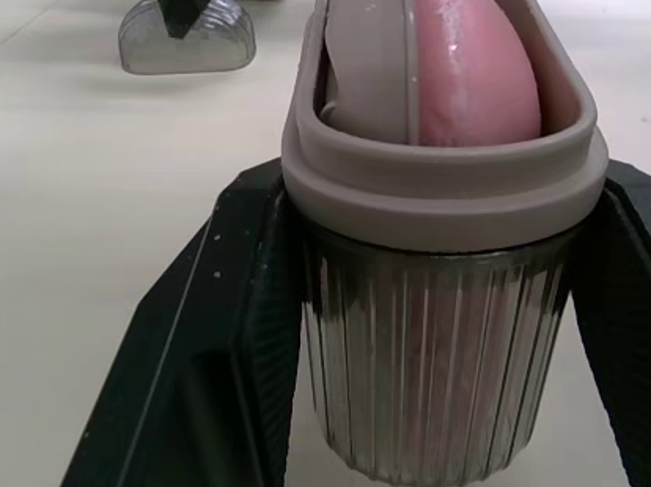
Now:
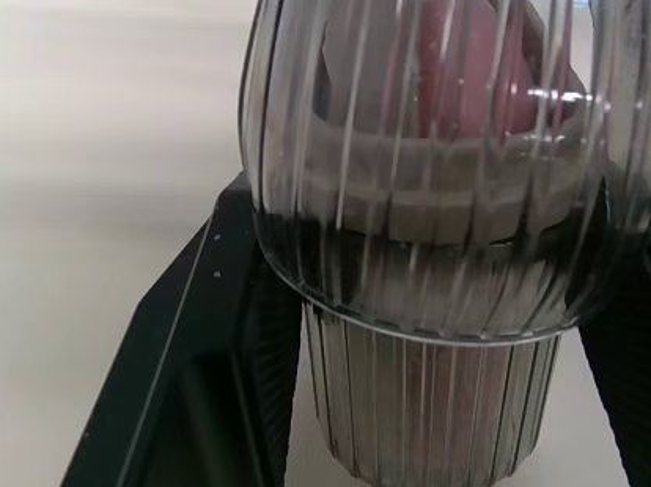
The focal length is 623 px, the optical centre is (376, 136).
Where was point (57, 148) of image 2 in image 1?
[59, 193]
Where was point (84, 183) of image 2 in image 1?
[84, 223]
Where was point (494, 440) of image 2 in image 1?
on the gripper
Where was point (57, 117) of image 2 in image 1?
[59, 165]
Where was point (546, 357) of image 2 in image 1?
on the gripper
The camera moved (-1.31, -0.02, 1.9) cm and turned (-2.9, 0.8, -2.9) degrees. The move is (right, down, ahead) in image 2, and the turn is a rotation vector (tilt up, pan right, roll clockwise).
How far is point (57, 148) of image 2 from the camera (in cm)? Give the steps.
In image 1: (59, 193)
Lens distortion: small
Corrected for the turn = (59, 193) rotated by (2.9, -0.8, 2.9) degrees = (47, 145)
Disparity in x = 47 - 57 = -10 px
Pixels from centre = 47 - 376 = -329 px
Depth = (focal length * move right - pixels from centre * move ahead) / disparity = (623 * (-1.31) - (-329) * 1.9) / (-10) = (-816.13 - (-625.1)) / (-10) = -191.03 / (-10) = 19.1 cm
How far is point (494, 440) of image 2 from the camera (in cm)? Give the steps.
In image 1: it moves with the camera, so can't triangulate
Depth ~ 9.6 cm
